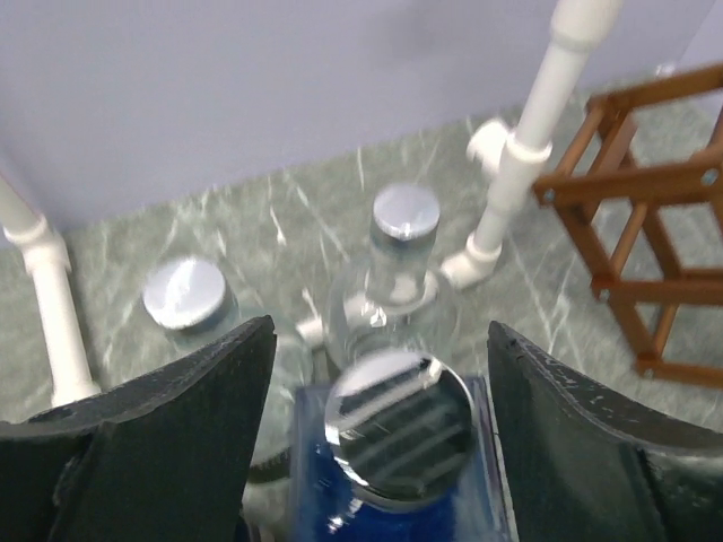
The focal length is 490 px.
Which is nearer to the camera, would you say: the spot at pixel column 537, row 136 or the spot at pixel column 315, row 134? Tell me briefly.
It's the spot at pixel column 537, row 136.
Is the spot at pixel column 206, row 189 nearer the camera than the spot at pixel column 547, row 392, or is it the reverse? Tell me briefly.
The spot at pixel column 547, row 392 is closer to the camera.
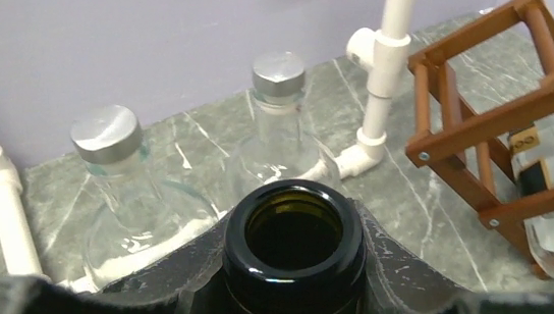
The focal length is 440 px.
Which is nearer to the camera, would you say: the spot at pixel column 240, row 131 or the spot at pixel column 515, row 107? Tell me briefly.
It's the spot at pixel column 515, row 107.
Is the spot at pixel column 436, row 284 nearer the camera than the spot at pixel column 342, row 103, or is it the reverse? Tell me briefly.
The spot at pixel column 436, row 284 is closer to the camera.
